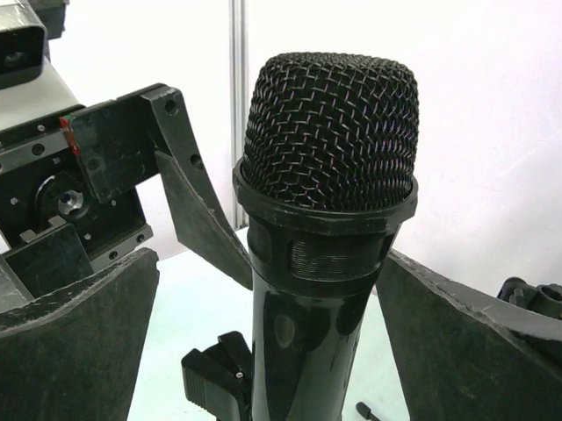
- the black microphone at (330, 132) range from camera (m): 0.08
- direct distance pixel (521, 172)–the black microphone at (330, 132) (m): 0.56
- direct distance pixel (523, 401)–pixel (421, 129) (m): 0.61
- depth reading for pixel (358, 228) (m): 0.09
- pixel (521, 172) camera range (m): 0.54
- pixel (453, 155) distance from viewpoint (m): 0.60
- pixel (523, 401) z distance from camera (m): 0.07
